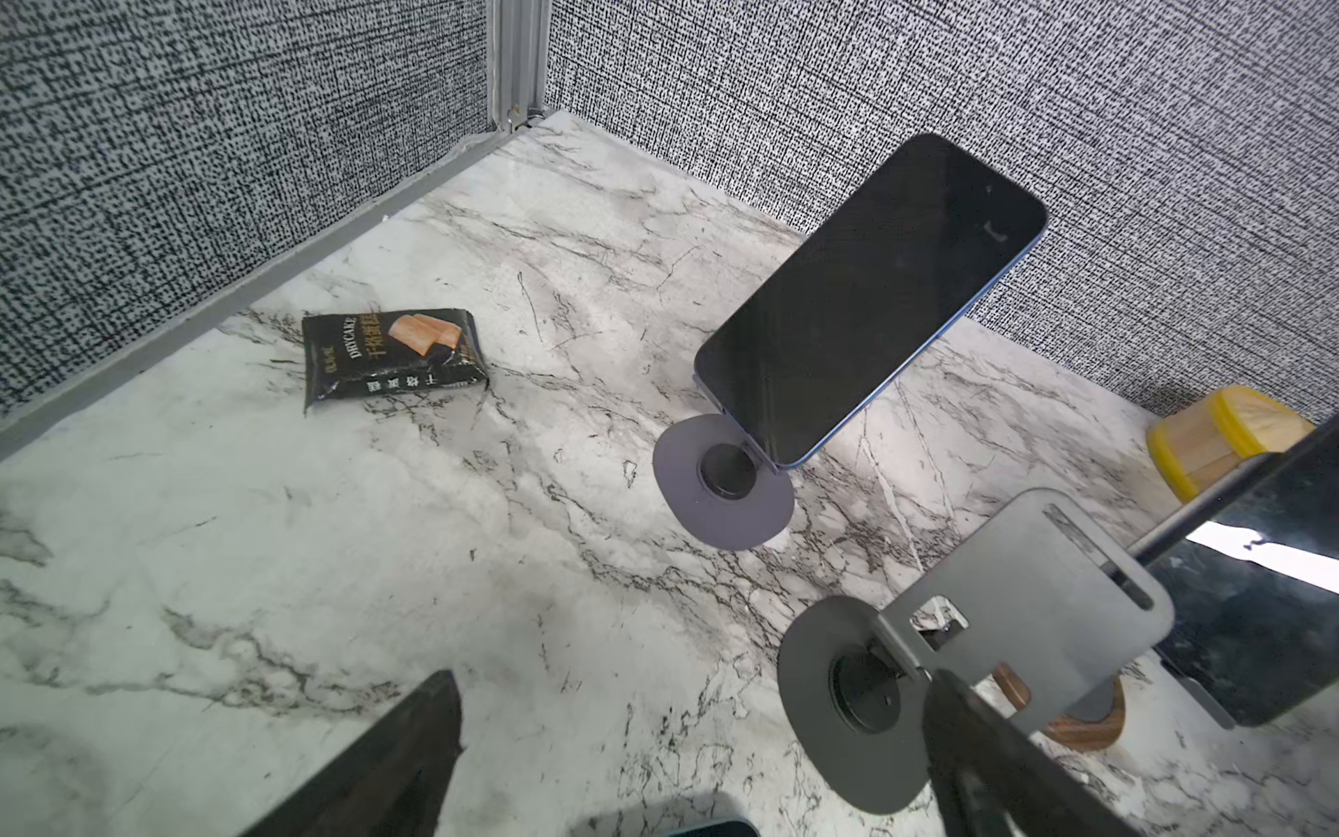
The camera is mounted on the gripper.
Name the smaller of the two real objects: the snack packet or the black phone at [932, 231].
The snack packet
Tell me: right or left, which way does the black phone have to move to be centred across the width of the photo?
Left
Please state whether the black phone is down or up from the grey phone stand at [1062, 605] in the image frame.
Up
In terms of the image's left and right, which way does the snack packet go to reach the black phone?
Right
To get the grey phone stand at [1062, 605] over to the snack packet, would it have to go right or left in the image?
Left
